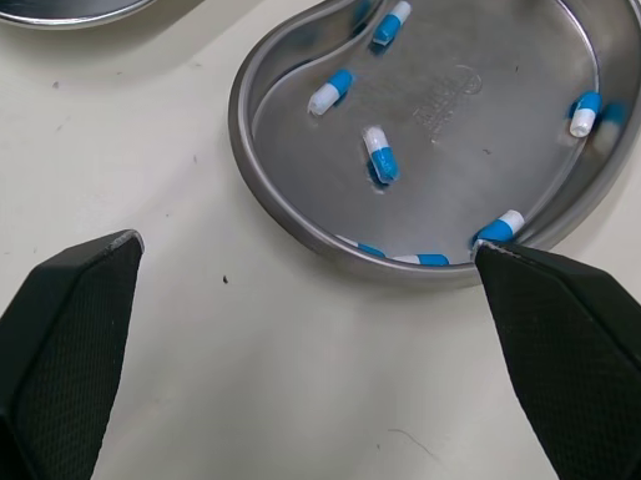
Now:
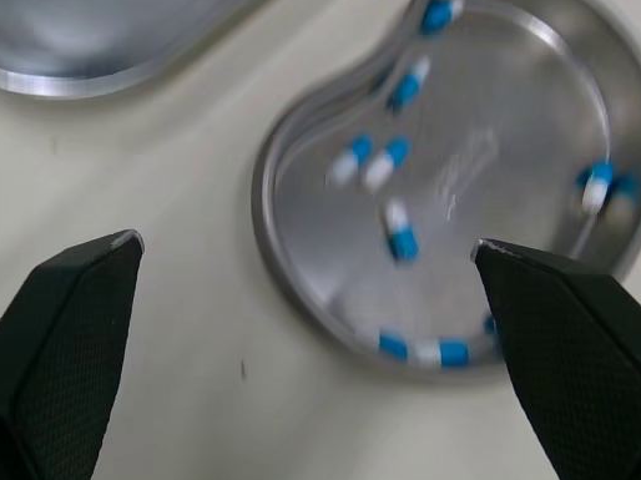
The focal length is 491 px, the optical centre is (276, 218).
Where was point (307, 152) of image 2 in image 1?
[289, 85]
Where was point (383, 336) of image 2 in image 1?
[365, 248]
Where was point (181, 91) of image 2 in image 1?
[170, 36]
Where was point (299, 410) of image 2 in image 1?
[283, 319]
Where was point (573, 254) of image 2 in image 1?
[560, 175]
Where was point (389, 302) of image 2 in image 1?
[372, 220]
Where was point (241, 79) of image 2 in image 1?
[226, 25]
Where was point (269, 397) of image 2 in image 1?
[253, 305]
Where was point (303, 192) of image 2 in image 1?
[285, 121]
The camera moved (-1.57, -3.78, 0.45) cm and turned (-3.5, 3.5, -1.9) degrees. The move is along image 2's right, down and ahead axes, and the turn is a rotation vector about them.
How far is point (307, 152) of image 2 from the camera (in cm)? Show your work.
Match in image 1: (289, 85)
Lens distortion: small
With the camera's turn undone = (289, 85) rotated by (3.5, -3.5, 1.9) degrees = (264, 52)
Disparity in y = 52 − 152 = -100 px
Pixels from centre = 52 − 218 = -166 px
Depth = (focal length × move down − pixels from centre × move ahead) / disparity = (491 × (-3.78) − (-166) × 0.45) / (-100) = (-1855.98 − (-74.7)) / (-100) = -1781.28 / (-100) = 17.8 cm
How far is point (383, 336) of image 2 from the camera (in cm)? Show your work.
Match in image 1: (365, 248)
Lens distortion: small
With the camera's turn undone = (365, 248) rotated by (3.5, -3.5, 1.9) degrees = (334, 220)
Disparity in y = 220 − 336 = -116 px
Pixels from centre = 220 − 218 = 2 px
Depth = (focal length × move down − pixels from centre × move ahead) / disparity = (491 × (-3.78) − 2 × 0.45) / (-116) = (-1855.98 − 0.9) / (-116) = -1856.88 / (-116) = 16.0 cm
